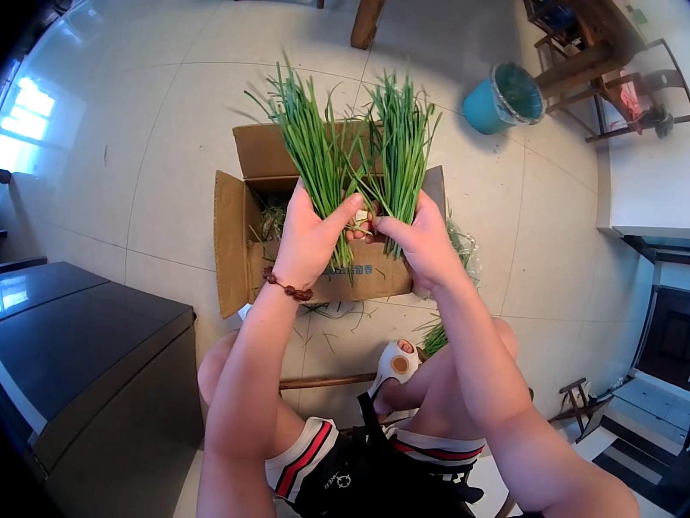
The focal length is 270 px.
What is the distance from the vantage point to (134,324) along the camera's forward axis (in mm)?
858

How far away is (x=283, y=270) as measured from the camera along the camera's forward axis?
276mm

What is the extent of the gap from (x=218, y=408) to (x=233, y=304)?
0.240 meters

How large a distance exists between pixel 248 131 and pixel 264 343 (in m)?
0.378

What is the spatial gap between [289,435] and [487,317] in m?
0.327

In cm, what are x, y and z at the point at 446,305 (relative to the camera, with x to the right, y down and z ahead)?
(12.0, 5.7, 29.7)

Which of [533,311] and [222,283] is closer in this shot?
[222,283]

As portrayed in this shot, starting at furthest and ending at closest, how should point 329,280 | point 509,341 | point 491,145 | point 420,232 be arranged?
point 491,145
point 329,280
point 509,341
point 420,232

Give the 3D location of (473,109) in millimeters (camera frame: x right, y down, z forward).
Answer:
(517, -617, 872)

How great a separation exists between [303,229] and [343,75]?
861 mm

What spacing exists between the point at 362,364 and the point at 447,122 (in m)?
0.997

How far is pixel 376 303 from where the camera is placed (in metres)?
0.919

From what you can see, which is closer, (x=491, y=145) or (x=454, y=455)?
(x=454, y=455)

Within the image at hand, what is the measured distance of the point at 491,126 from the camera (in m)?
0.889

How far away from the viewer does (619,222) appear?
88.8 cm

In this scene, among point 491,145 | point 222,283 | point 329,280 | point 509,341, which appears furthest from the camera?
point 491,145

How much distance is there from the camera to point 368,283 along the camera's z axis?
0.574 metres

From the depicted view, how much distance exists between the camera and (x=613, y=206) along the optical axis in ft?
2.996

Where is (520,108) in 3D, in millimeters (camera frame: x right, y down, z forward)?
(701, -619, 773)

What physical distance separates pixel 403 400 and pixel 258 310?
18.47 inches

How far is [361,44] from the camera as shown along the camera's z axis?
77.0 centimetres

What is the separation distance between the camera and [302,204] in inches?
11.45

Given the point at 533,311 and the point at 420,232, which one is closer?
the point at 420,232
